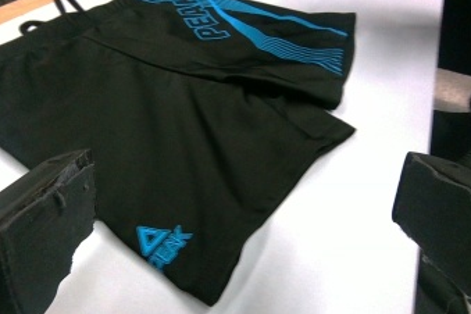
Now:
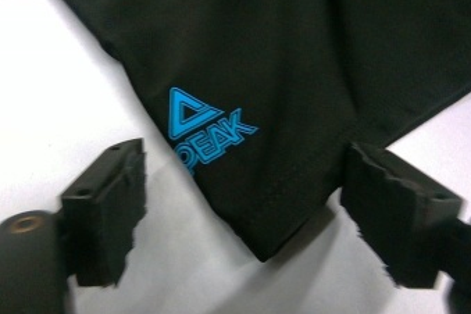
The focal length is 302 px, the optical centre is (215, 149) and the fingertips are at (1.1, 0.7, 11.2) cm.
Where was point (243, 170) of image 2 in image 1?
[188, 260]
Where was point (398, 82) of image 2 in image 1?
[263, 182]
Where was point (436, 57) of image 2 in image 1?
[281, 161]
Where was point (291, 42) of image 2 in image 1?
[200, 178]
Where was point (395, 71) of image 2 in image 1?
[261, 176]
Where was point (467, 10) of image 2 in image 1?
[287, 133]
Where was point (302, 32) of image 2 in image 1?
[205, 171]
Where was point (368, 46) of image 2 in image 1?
[244, 166]
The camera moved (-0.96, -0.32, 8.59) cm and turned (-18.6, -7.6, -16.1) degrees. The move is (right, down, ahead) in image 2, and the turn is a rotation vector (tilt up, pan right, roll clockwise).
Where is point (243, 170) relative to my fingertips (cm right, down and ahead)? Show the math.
Same point in image 1: (188, 260)
Lens distortion: small
With the camera's turn undone = (188, 260) rotated by (18.6, 7.6, 16.1) degrees = (214, 153)
Disparity in x = 214 - 243 = -29 px
Pixels from centre = 214 - 215 = -1 px
Depth = (focal length × move right - pixels from centre × move ahead) / disparity = (302 × (-0.96) - (-1) × 8.59) / (-29) = (-289.92 - (-8.59)) / (-29) = -281.33 / (-29) = 9.7 cm
Right of the camera = (x - centre x) × depth / focal length = (243 - 215) × 9.7 / 302 = 0.9 cm
Down from the camera = (y - centre y) × depth / focal length = (170 - 149) × 9.7 / 302 = 0.7 cm
From the fingertips = (right, down, depth) - fingertips = (0.9, 0.7, 9.7) - (1.1, 0.7, 11.2) = (-0.2, 0.0, -1.5) cm
Would the fingertips close on that exact spot? yes
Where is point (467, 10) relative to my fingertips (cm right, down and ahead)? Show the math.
Same point in image 1: (287, 133)
Lens distortion: small
With the camera's turn undone = (287, 133) rotated by (18.6, 7.6, 16.1) degrees = (353, 57)
Disparity in x = 353 - 467 = -114 px
Pixels from centre = 353 - 215 = 138 px
Depth = (focal length × move right - pixels from centre × move ahead) / disparity = (302 × (-0.96) - 138 × 8.59) / (-114) = (-289.92 - 1185.42) / (-114) = -1475.34 / (-114) = 12.9 cm
Right of the camera ≈ 10.9 cm
Down from the camera ≈ -6.1 cm
From the fingertips = (right, down, depth) - fingertips = (10.9, -6.1, 12.9) - (1.1, 0.7, 11.2) = (9.8, -6.8, 1.7) cm
Would the fingertips close on that exact spot? no
